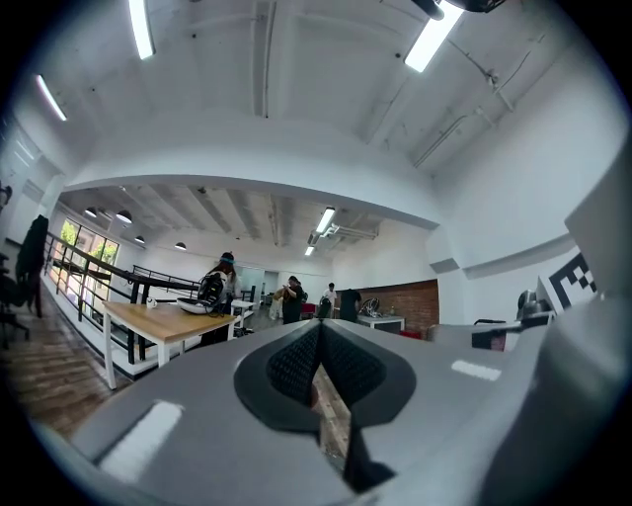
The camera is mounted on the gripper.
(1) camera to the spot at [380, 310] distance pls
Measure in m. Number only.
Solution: 4.6
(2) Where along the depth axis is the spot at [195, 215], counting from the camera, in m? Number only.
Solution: 6.3
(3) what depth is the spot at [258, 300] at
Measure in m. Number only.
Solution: 7.7
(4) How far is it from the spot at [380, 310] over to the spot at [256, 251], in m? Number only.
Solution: 7.0
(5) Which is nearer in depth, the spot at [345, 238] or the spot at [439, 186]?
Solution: spot at [439, 186]
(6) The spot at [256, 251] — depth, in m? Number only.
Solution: 8.1
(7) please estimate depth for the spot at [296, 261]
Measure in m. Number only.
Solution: 8.5
